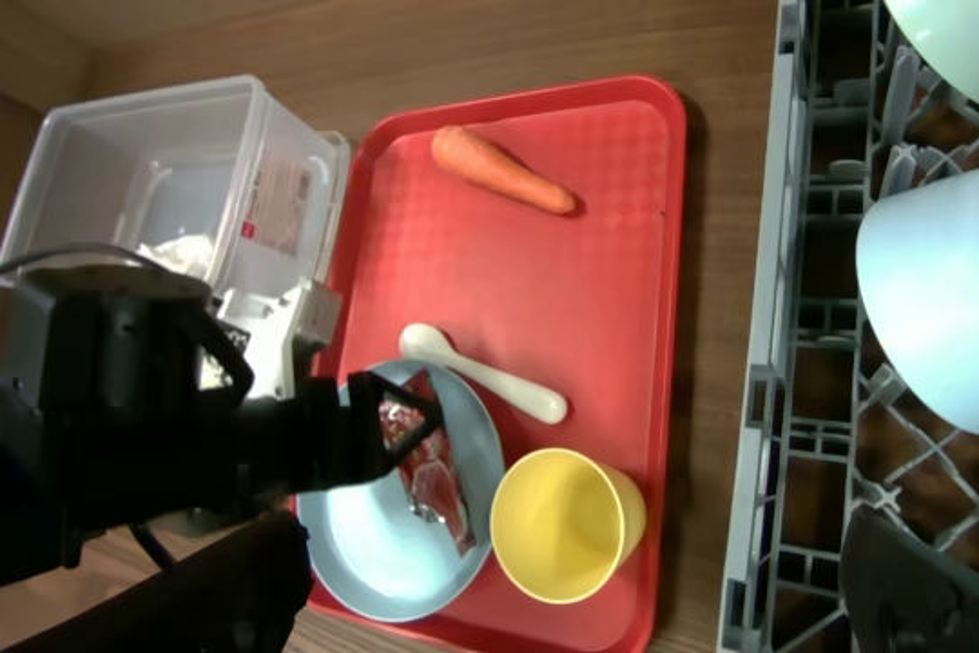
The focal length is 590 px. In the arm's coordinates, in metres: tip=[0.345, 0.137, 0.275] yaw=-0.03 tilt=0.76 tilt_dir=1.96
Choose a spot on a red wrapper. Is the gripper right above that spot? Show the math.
Red wrapper: pixel (430, 479)
Going straight down, the gripper lands at: (742, 494)
Gap right in the image ≈ -0.202 m
Gap up in the image ≈ 0.006 m
Image right, in the arm's axes = (cos(yaw), sin(yaw)) = (cos(-0.03), sin(-0.03)) = (1.000, -0.030)
Image up, in the arm's axes = (-sin(yaw), cos(yaw)) = (0.030, 1.000)
Move = gap right · image right + gap up · image up = -0.202 · (1.000, -0.030) + 0.006 · (0.030, 1.000) = (-0.202, 0.012) m
Goal = tip + move = (0.345, 0.137) + (-0.202, 0.012) = (0.143, 0.149) m
Distance to move = √((-0.202)² + 0.012²) = 0.202 m
Lined up (within 0.02 m)? 0.202 ≥ 0.02, so no
